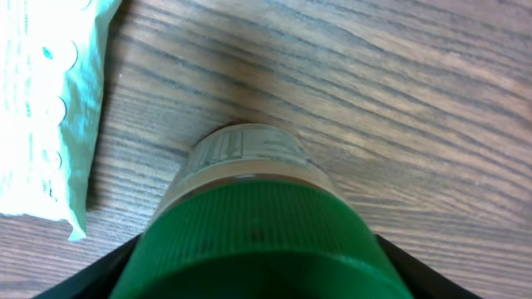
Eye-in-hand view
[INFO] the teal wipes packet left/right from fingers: left by 6.3 centimeters
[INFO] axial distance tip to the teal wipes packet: 1.5 centimeters
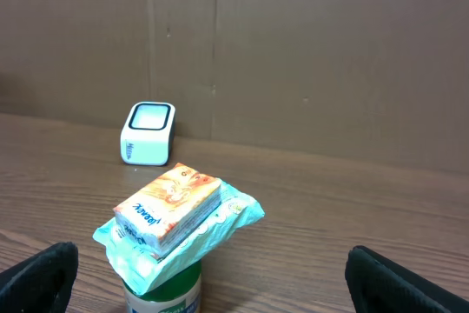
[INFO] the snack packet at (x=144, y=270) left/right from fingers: left by 4.7 centimeters
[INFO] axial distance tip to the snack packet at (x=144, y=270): 7.1 centimeters
